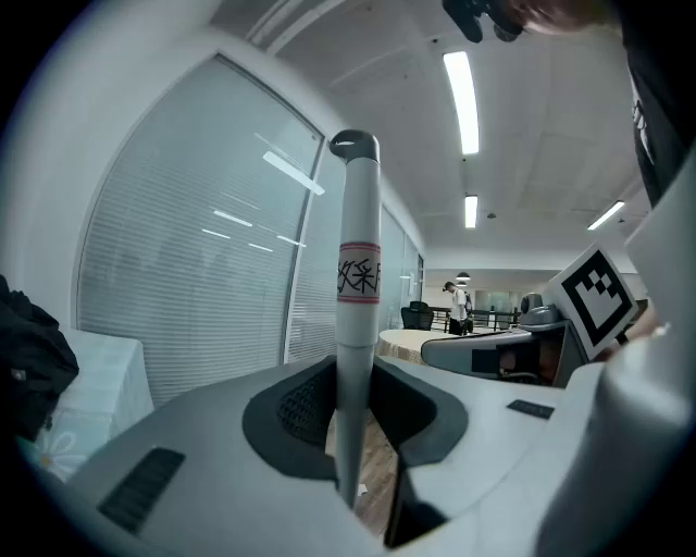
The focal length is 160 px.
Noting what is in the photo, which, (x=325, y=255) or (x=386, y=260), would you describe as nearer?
(x=325, y=255)

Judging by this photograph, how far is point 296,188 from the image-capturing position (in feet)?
3.303

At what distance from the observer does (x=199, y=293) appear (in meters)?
0.599

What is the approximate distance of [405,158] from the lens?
2.318 meters

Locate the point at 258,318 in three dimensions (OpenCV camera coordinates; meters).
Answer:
(-0.513, 0.229, 0.848)

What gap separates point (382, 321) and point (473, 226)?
2760 millimetres

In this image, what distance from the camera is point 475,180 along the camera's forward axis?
2388mm

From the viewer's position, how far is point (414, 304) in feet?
7.526

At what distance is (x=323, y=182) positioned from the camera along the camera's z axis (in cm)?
118.9

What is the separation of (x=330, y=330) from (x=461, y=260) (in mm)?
3956

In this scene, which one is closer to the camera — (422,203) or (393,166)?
(393,166)

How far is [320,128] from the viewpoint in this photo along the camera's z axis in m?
1.094

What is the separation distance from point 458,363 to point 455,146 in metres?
3.121

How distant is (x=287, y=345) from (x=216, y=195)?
94.4 centimetres

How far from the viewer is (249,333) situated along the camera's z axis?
0.804m

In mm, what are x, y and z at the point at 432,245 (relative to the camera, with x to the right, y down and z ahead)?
(2260, -884, 4149)

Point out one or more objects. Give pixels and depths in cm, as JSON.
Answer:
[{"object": "upright broom handle", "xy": [356, 316], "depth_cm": 7.8}]

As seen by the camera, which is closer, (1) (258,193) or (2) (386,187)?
(1) (258,193)
